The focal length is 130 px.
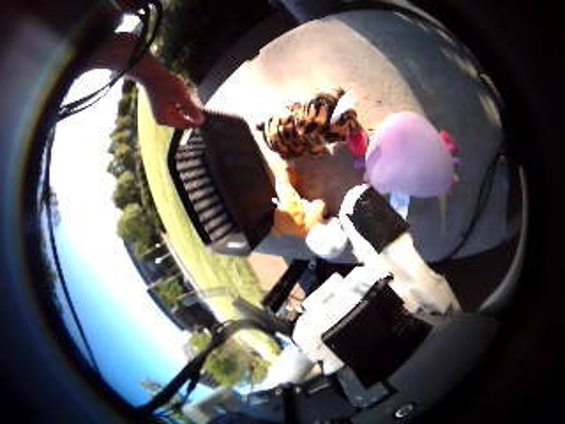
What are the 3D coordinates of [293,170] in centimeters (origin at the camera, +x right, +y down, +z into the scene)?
(2.7, -8.2, 27.7)

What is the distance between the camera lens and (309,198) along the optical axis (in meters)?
0.297

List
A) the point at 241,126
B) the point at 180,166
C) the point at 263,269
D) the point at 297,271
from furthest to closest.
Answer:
1. the point at 263,269
2. the point at 297,271
3. the point at 180,166
4. the point at 241,126

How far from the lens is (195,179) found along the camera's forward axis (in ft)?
1.394

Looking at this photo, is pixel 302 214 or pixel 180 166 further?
pixel 180 166

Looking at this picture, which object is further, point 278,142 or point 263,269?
point 263,269

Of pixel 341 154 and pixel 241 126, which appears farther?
pixel 241 126

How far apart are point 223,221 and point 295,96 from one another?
456mm

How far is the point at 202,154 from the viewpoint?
0.443m

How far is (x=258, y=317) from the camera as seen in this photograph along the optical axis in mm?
365

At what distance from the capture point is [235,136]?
0.253m

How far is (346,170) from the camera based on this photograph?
0.753 feet

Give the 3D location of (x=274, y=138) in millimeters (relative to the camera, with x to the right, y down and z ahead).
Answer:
(-11, -116, 206)

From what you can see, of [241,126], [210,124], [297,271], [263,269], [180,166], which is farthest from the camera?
[263,269]

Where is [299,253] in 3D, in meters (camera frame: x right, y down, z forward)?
(0.055, 0.136, 0.397)

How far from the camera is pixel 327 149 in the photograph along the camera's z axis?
0.231m

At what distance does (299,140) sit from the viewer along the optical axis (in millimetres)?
202

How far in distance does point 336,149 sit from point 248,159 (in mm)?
180

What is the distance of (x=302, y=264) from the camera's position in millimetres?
521

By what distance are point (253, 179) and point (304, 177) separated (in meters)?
0.110

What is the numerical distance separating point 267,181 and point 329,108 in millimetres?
209

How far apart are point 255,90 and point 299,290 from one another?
1696 millimetres

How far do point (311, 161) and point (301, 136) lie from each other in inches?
3.02
